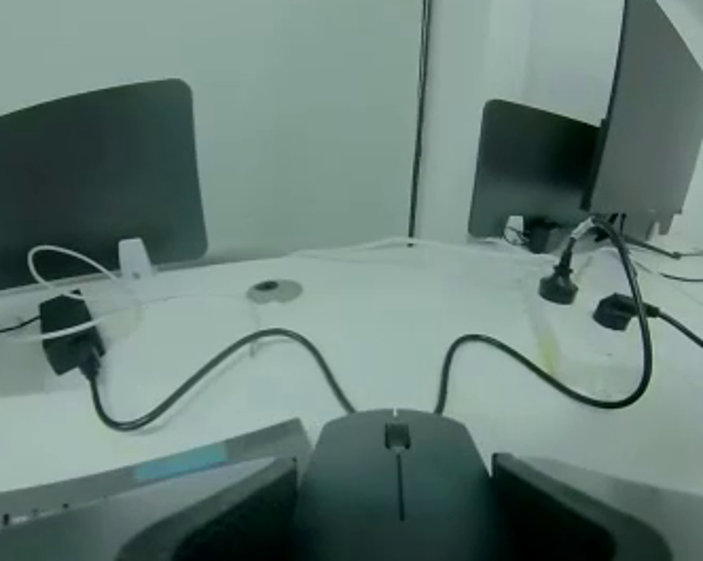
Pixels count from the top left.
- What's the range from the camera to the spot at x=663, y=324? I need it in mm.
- Around 288 mm
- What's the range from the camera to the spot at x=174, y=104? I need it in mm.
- Around 349 mm
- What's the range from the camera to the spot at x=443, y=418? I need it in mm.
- Around 108 mm
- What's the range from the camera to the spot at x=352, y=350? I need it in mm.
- Around 273 mm
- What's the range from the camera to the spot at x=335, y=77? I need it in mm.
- Around 624 mm
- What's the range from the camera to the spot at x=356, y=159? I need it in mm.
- Around 705 mm
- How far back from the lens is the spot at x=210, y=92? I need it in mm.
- Around 580 mm
